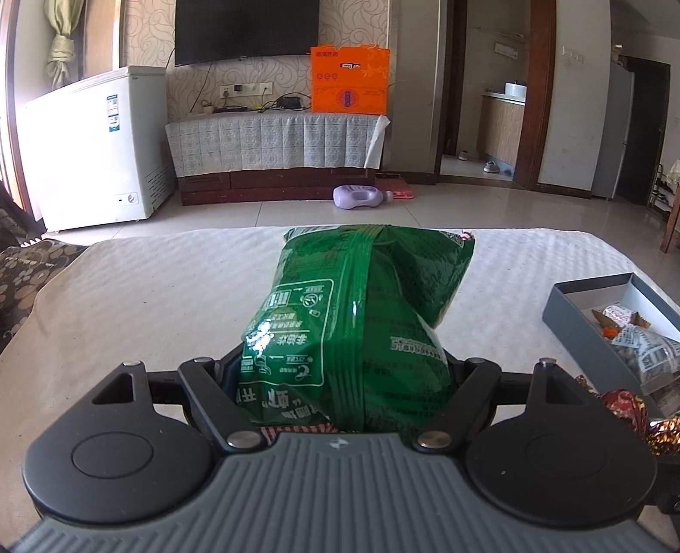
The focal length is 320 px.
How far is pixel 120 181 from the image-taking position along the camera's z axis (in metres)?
1.390

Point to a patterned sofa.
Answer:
(17, 274)

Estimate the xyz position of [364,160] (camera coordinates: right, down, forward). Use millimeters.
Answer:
(138, -654, 1745)

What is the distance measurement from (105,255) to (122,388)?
394 mm

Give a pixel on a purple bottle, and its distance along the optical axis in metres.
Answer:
(360, 198), 1.720 metres

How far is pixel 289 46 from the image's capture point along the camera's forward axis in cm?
161.8

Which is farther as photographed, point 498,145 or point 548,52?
point 498,145

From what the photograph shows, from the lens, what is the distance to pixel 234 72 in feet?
5.636

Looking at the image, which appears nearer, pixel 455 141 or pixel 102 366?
pixel 102 366

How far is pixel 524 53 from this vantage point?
2724mm

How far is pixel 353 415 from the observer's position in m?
0.091

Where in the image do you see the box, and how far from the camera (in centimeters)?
(570, 308), 24.2 centimeters

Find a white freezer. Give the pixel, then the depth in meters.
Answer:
(99, 148), 1.263 meters

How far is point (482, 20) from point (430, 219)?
9.638 ft

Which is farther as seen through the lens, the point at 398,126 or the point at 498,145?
the point at 498,145

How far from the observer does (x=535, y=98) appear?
206.5cm

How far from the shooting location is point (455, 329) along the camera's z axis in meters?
0.279

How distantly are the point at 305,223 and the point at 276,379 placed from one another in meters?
1.530

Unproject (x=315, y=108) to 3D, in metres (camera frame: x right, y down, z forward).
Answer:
(-0.137, -0.921, 1.594)

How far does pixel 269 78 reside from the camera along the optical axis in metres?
1.780

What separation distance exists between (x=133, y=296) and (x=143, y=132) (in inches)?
62.45

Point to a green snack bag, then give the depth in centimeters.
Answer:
[363,308], 9.8 centimeters
